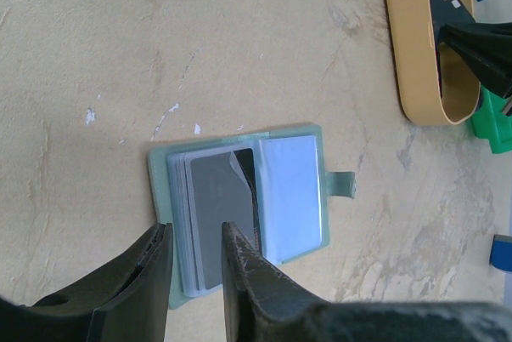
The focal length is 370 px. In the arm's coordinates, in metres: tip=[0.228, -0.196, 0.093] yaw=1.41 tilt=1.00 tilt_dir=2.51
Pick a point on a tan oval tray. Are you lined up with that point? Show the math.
Tan oval tray: pixel (430, 108)
Spot straight below the gripper: (119, 213)
Gap right in the image ≈ 0.304 m
Gap up in the image ≈ 0.092 m
Image right, in the arm's axes = (cos(yaw), sin(yaw)) = (cos(1.41), sin(1.41)) = (0.160, 0.987)
Image up, in the arm's axes = (-sin(yaw), cos(yaw)) = (-0.987, 0.160)
Move = gap right × image right + gap up × image up = 0.304 × (0.160, 0.987) + 0.092 × (-0.987, 0.160) = (-0.042, 0.315) m
Target = tip + move = (0.228, -0.196) + (-0.042, 0.315) = (0.186, 0.119) m
Distance to move = √((-0.042)² + 0.315²) = 0.318 m
Lined up (within 0.02 m)? 0.318 ≥ 0.02, so no
